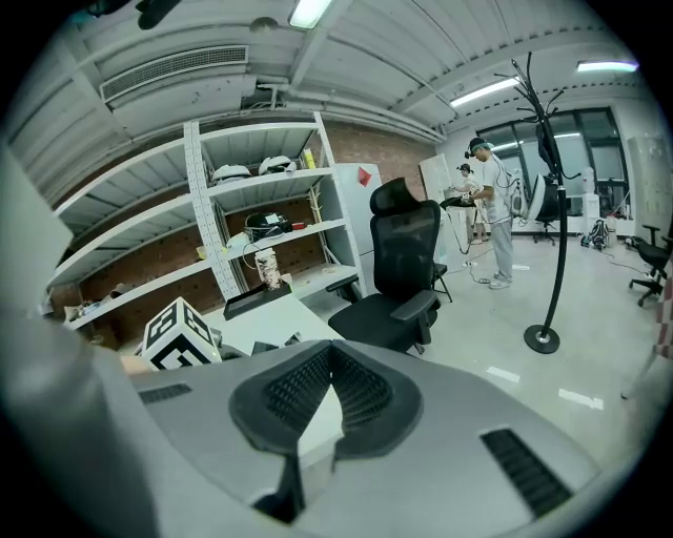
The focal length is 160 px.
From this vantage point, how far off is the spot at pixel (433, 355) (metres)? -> Maybe 0.926m.
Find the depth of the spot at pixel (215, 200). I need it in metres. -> Looks like 0.919m.
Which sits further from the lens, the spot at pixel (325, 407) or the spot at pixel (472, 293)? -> My answer is the spot at pixel (472, 293).
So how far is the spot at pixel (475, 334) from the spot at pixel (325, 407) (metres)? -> About 1.349m.
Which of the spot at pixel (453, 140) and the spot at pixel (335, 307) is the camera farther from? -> The spot at pixel (453, 140) is farther.
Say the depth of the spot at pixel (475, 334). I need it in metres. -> About 0.918m from the camera.
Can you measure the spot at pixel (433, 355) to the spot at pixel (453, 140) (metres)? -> roughly 4.446m
